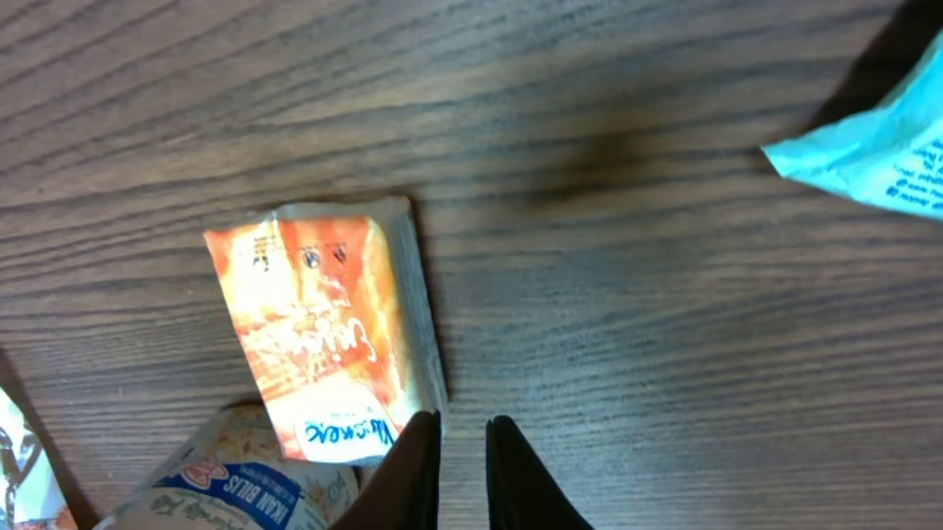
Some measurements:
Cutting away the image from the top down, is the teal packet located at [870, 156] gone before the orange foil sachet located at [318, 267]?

yes

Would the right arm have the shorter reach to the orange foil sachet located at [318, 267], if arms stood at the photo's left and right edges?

no

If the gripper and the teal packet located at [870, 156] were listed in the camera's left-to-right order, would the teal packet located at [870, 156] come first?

no

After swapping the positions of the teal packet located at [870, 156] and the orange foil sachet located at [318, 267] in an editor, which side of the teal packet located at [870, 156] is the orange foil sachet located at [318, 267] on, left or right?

right

